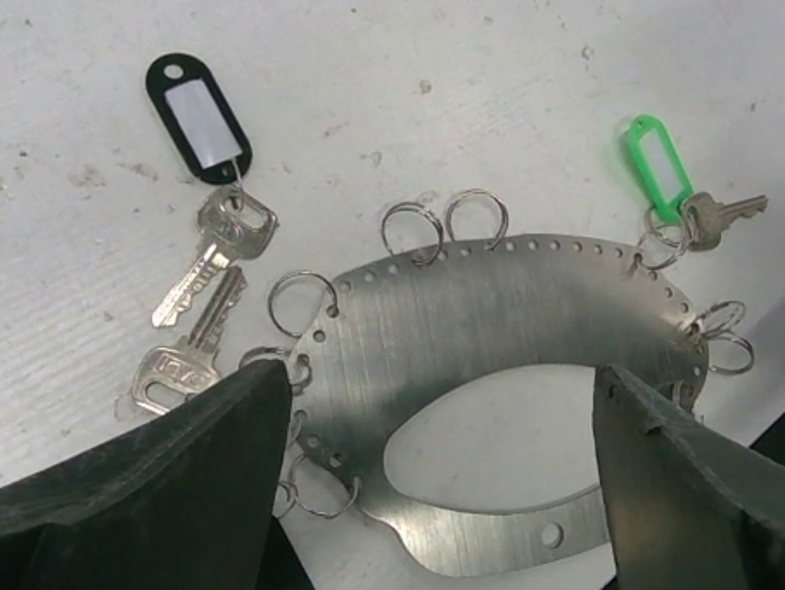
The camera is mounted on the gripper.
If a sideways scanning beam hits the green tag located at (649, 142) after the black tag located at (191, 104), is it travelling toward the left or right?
right
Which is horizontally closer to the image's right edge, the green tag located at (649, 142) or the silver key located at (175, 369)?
the green tag
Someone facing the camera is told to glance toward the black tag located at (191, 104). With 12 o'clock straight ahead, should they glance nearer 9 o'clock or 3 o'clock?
3 o'clock
